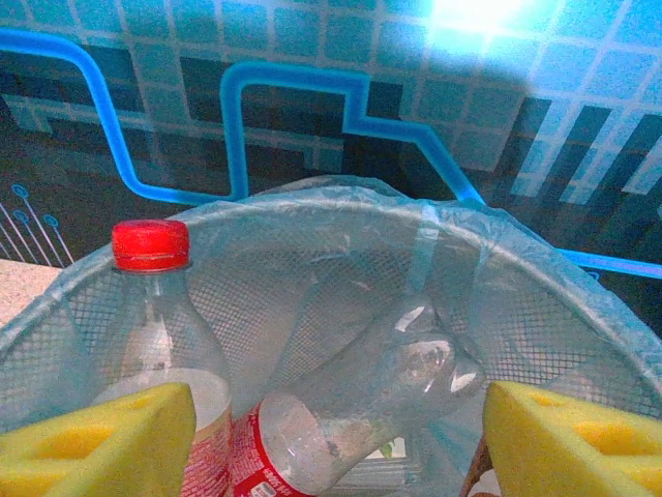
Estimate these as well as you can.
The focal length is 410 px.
Prompt: If the gripper's fingertips are the origin and the axes are the camera's (x right, y down, z forward), what are the red Coca-Cola label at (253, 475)'s coordinates in centimeters?
Response: [-4.3, 8.3, 11.8]

Prompt: xyz of the bottle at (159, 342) relative to the camera, in centimeters, axes x right, y down, z forward.
Response: [-7.3, 3.8, 17.0]

